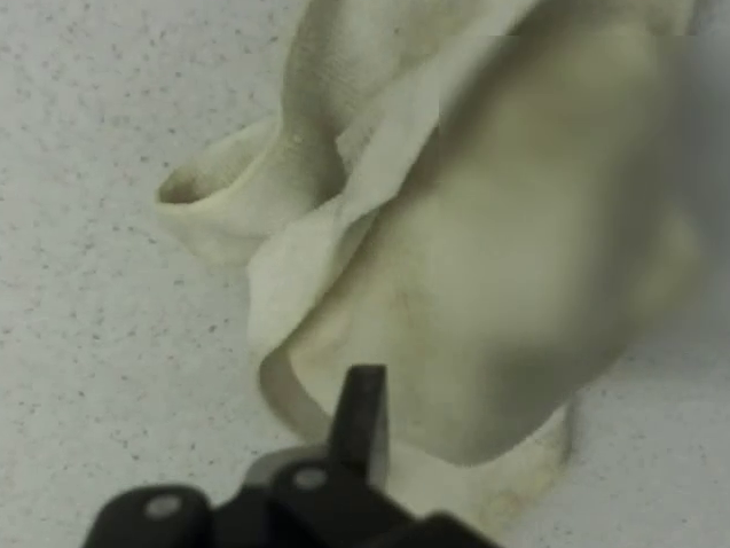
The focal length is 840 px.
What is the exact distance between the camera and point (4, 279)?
0.911 feet

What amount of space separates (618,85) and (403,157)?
0.058 meters

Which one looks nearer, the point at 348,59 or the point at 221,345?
the point at 348,59

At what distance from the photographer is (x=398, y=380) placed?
22.9 centimetres

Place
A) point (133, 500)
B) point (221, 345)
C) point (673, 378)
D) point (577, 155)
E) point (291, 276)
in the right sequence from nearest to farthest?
1. point (133, 500)
2. point (577, 155)
3. point (291, 276)
4. point (221, 345)
5. point (673, 378)

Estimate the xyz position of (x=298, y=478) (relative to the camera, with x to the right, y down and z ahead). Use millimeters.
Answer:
(-9, 28, 116)

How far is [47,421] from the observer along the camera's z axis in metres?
0.308

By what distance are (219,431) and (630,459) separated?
16.5cm

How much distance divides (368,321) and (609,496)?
17.5 cm

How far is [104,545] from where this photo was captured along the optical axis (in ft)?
0.341

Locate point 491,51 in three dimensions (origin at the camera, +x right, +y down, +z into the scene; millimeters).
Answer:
(33, -57, 214)

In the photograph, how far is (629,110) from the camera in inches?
8.30

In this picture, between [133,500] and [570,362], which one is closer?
[133,500]

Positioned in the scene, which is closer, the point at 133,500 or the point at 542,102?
the point at 133,500

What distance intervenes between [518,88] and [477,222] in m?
0.036

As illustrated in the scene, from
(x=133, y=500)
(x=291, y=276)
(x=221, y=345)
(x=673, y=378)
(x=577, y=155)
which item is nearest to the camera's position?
(x=133, y=500)

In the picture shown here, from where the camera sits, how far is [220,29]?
0.240 meters

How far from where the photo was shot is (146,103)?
250mm

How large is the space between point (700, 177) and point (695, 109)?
2.5cm

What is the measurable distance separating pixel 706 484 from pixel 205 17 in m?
0.272

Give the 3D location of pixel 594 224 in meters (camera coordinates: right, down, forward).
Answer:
(0.059, -0.013, 0.213)

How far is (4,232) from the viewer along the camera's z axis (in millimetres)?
269

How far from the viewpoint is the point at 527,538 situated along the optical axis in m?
0.356
